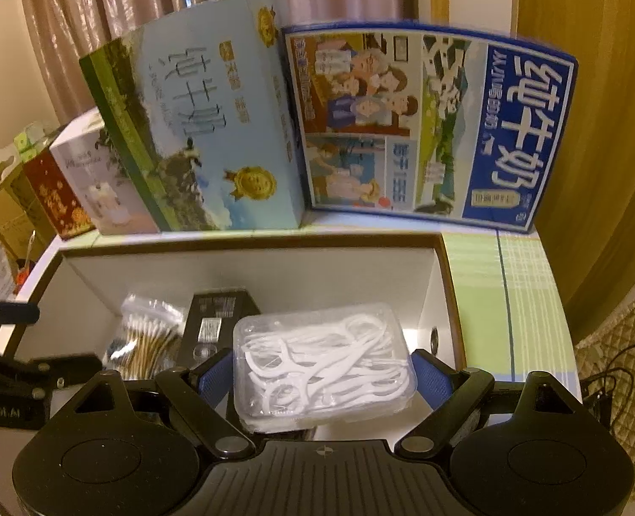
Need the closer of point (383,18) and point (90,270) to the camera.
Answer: point (90,270)
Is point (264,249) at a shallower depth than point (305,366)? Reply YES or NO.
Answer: NO
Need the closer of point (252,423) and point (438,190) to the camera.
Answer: point (252,423)
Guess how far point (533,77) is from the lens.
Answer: 0.201 metres
